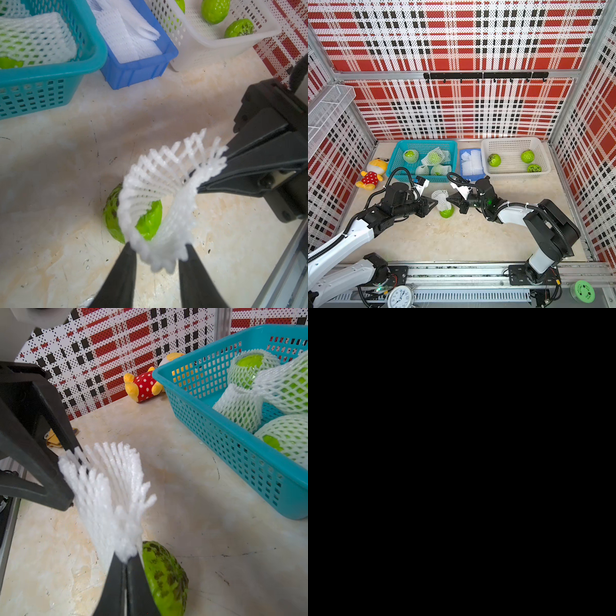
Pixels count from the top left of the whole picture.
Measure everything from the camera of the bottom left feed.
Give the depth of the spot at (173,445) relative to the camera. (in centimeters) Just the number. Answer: 36.6
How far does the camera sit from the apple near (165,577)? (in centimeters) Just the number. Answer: 15.4
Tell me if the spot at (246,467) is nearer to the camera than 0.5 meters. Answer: Yes.
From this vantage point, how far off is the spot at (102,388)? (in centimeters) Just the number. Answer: 57.8
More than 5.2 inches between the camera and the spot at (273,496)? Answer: Yes.
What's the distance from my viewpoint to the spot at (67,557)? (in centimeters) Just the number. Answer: 23.9
